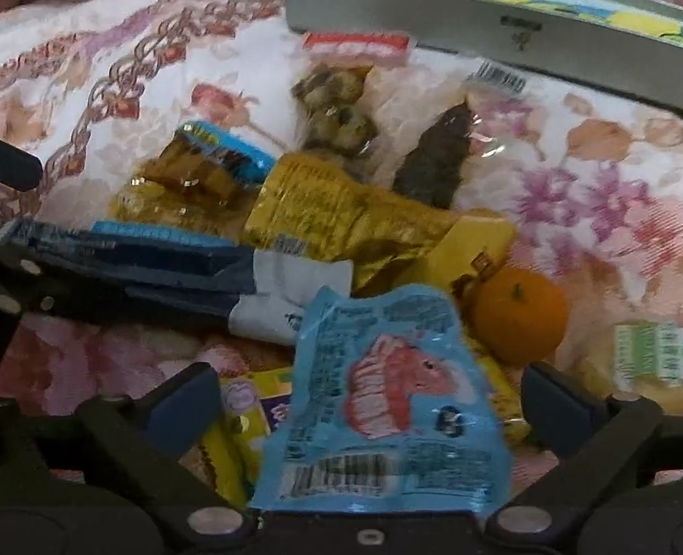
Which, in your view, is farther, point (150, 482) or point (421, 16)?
point (421, 16)

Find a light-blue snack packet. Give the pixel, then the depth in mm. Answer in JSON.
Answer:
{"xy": [386, 413], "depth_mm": 139}

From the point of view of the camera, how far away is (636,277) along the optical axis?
20.6cm

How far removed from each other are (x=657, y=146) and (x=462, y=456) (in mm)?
193

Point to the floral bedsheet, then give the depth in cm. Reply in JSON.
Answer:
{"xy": [682, 237], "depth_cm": 20.2}

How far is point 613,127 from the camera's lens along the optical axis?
234 mm

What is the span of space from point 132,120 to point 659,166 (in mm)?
285

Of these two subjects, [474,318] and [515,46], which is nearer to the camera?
[474,318]

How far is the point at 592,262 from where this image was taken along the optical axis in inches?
8.36

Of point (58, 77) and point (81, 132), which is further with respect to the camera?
point (58, 77)

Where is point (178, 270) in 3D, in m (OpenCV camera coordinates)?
(-0.063, -0.002, 0.197)

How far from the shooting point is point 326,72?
0.844 feet

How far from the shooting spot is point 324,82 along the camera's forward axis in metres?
0.254

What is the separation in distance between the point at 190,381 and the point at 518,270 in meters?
0.130

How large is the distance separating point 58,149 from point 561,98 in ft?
0.961

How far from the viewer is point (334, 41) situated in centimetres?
28.1

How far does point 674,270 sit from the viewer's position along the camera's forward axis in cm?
20.1

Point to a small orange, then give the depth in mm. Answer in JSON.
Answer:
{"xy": [520, 317], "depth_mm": 181}

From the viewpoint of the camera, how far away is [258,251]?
7.95 inches

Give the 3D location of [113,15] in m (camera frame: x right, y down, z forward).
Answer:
(-0.247, -0.273, 0.472)

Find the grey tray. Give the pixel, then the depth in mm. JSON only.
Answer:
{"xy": [541, 39], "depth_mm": 251}
